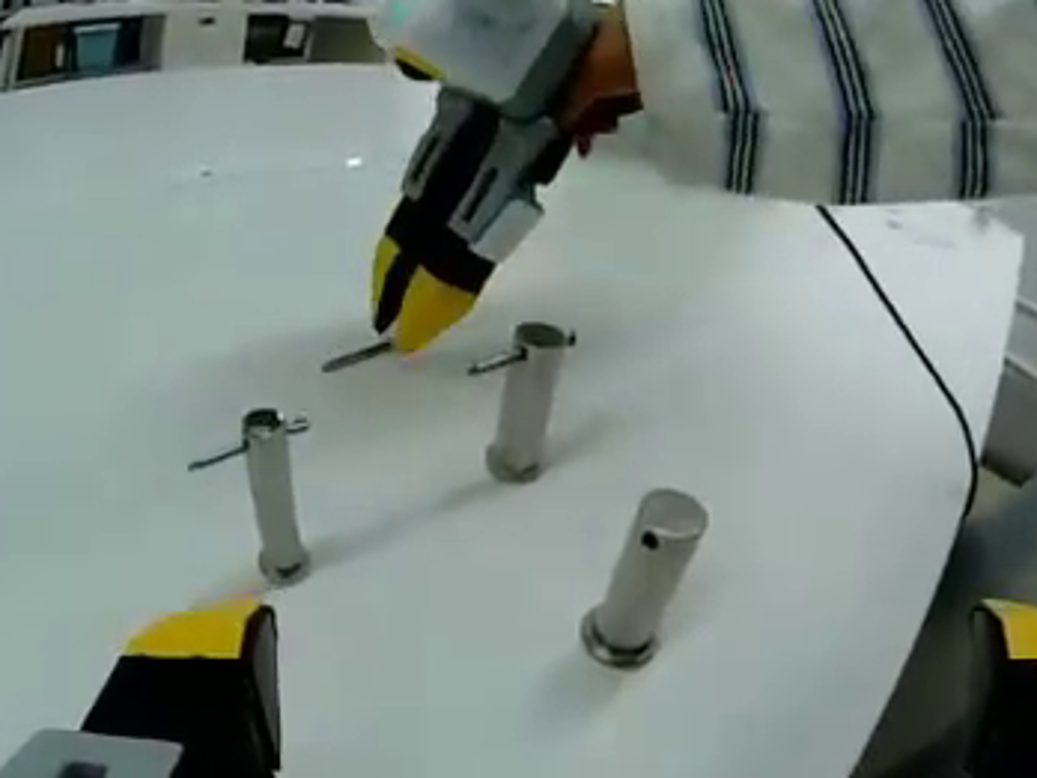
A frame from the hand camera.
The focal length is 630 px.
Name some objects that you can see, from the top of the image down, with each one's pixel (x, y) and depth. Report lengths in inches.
1. metal cylindrical pin: [537, 350]; 8.9 in
2. metal cylindrical pin: [266, 433]; 6.0 in
3. metal cylindrical pin: [666, 532]; 6.4 in

